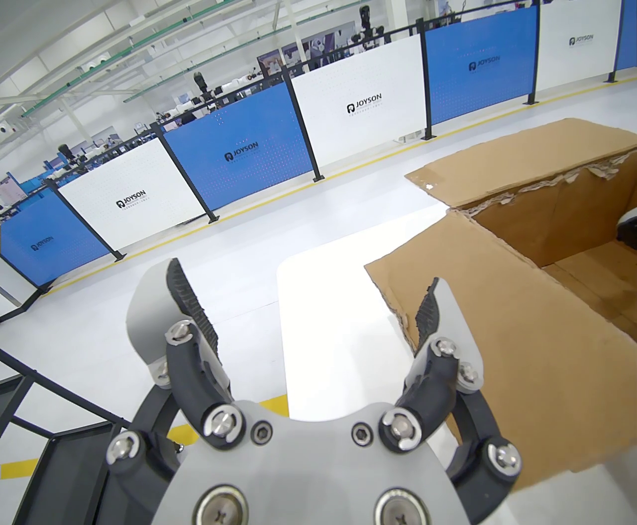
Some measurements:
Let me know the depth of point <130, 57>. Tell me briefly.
The estimated depth of point <130, 57> from the camera is 548.9 centimetres.
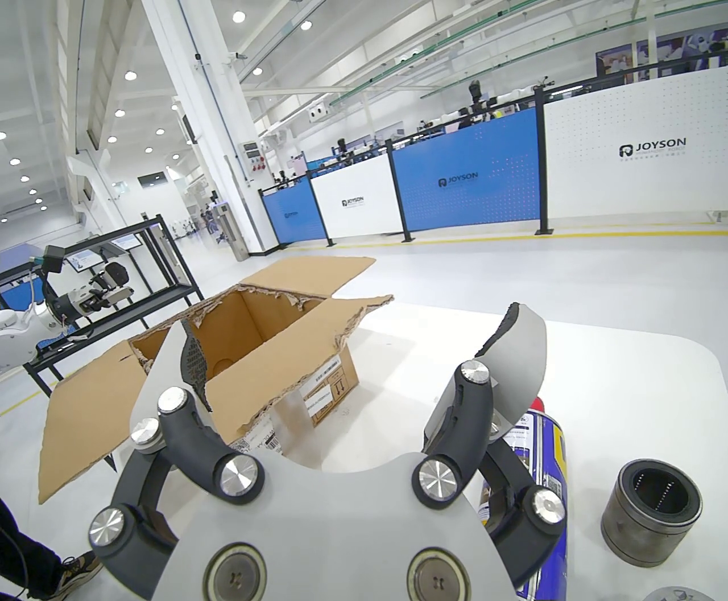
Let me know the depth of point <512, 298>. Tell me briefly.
The estimated depth of point <512, 298> from the camera is 165.5 centimetres.
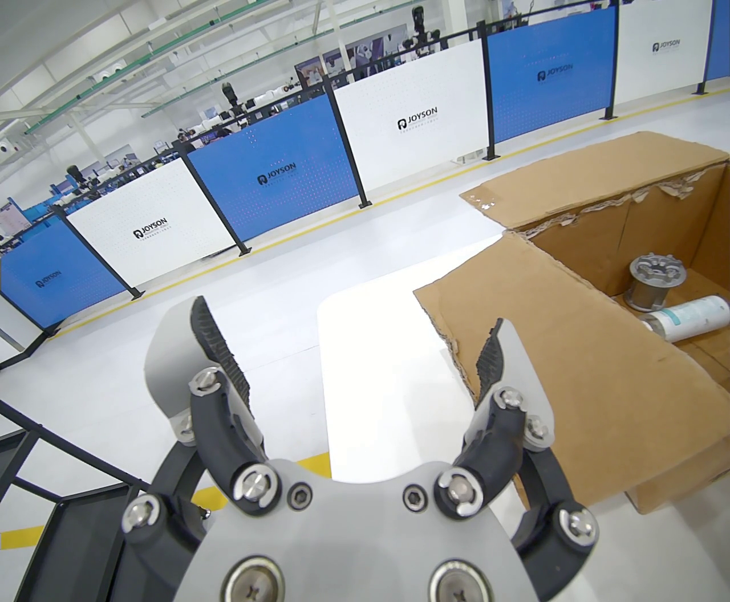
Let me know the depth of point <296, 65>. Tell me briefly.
The estimated depth of point <296, 65> from the camera is 576.3 centimetres.
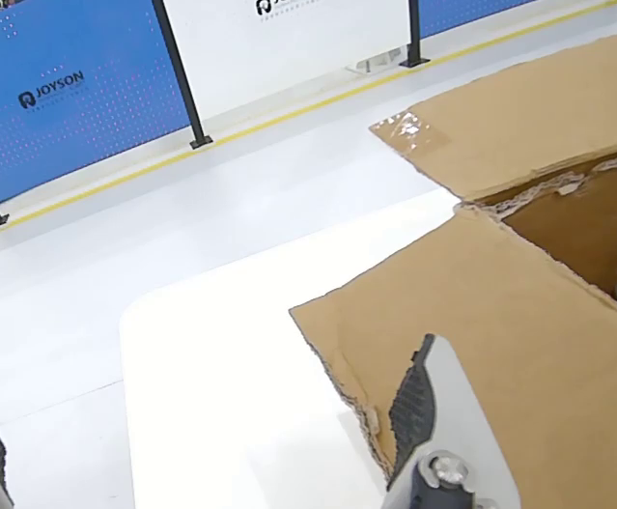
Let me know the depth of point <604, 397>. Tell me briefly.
The estimated depth of point <604, 397> from the camera is 18.9 centimetres.
